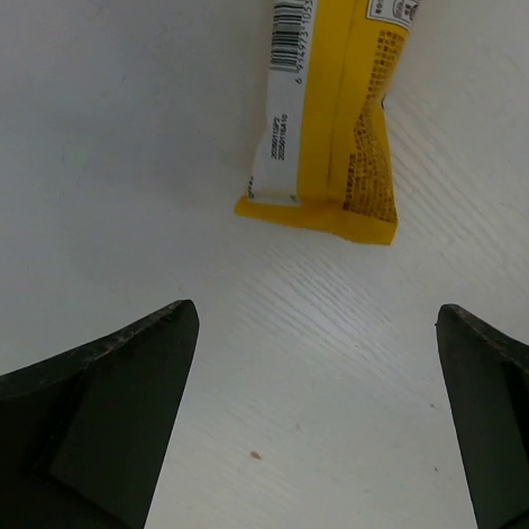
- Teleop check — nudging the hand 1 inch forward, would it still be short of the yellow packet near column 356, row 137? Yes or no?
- yes
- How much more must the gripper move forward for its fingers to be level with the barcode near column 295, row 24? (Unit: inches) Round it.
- approximately 3 inches
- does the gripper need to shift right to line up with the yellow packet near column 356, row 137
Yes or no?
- yes
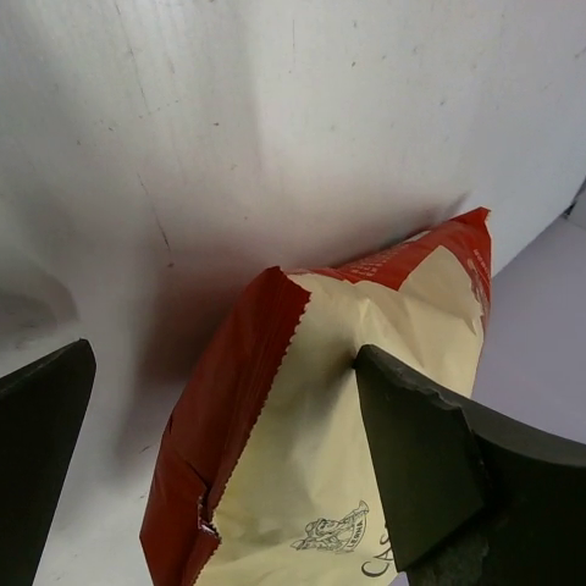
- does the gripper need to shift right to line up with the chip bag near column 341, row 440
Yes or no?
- yes
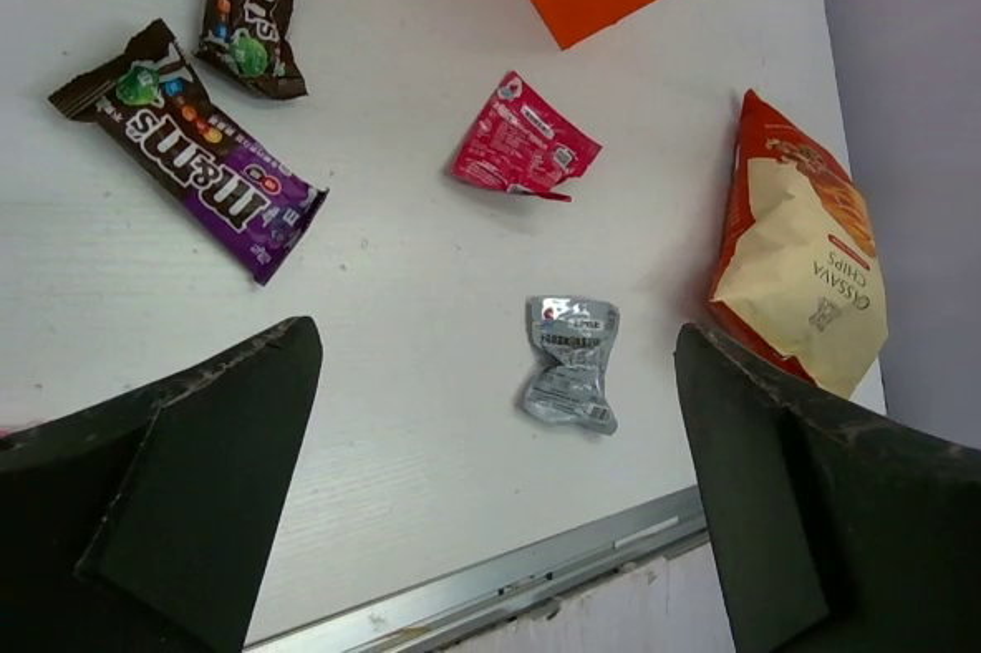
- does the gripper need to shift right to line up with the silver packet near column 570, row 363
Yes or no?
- yes
